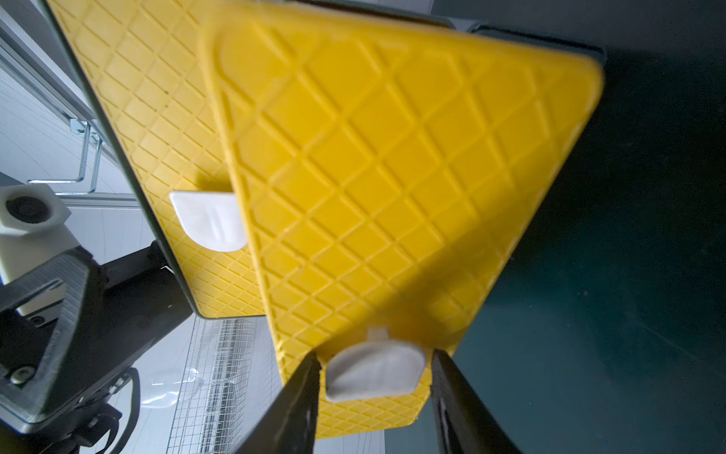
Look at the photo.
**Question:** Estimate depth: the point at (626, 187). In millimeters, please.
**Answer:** 115

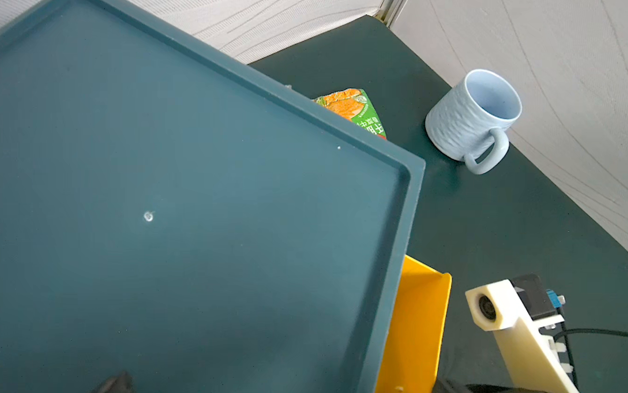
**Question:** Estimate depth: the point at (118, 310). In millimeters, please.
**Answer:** 107

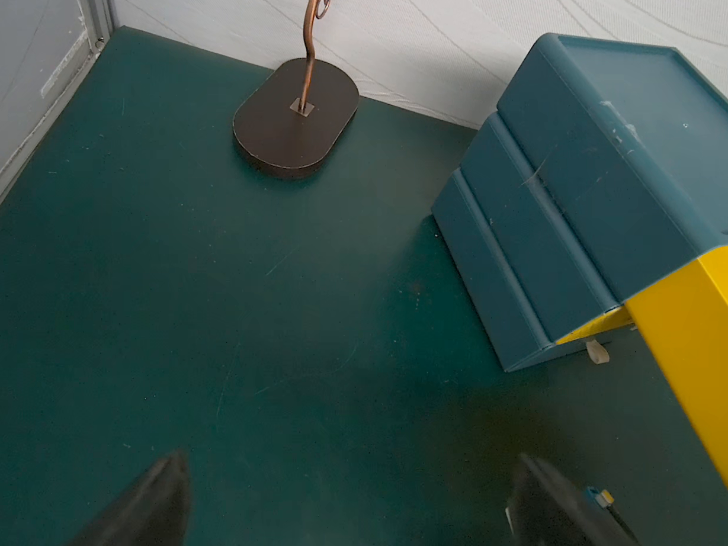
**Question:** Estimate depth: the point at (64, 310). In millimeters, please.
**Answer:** 329

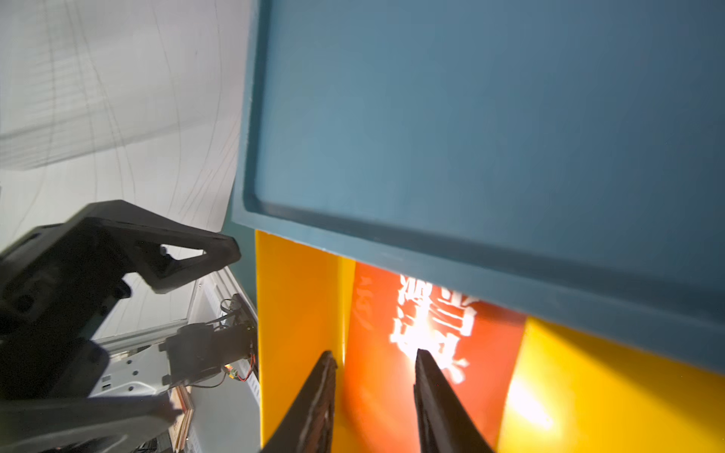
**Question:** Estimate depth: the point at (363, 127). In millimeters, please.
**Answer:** 79

